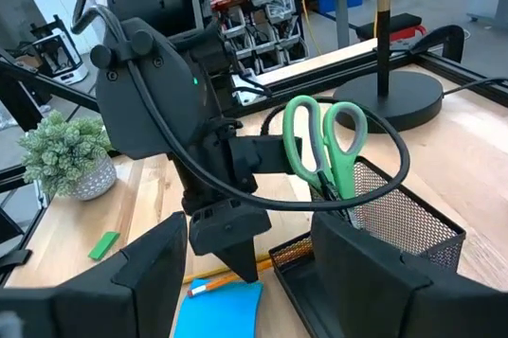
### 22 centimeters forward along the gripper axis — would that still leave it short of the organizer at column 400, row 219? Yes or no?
No

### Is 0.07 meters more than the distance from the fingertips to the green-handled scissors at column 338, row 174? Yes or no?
No

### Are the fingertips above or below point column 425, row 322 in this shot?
Above

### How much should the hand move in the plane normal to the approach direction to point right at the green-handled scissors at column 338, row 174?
Right by 3.2 inches / down by 1.2 inches

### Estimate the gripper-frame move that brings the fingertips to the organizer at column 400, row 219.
Right by 5.1 inches / down by 2.4 inches / forward by 4.5 inches

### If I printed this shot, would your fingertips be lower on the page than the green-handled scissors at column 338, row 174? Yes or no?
Yes

